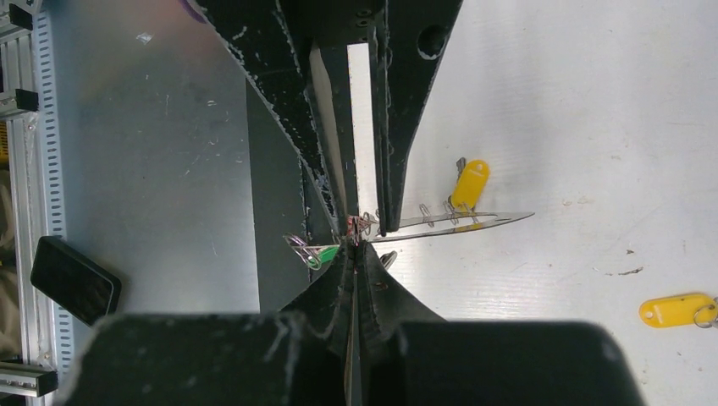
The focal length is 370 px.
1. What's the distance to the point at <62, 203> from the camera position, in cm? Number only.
53.5
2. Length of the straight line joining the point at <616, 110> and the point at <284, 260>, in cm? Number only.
34.4
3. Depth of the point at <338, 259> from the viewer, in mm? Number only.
119
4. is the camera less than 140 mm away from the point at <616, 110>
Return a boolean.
False
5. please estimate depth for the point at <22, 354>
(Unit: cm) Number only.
56.5
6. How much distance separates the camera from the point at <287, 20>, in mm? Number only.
91
